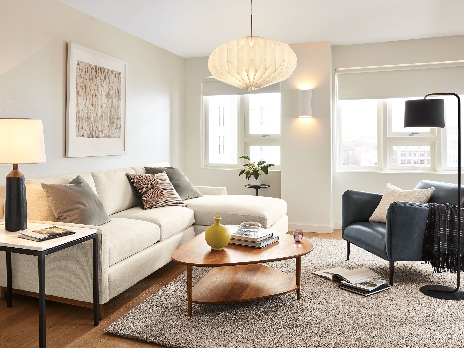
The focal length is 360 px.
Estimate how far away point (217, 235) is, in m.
2.48
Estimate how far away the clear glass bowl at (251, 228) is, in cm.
283.0
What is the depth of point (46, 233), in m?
2.09
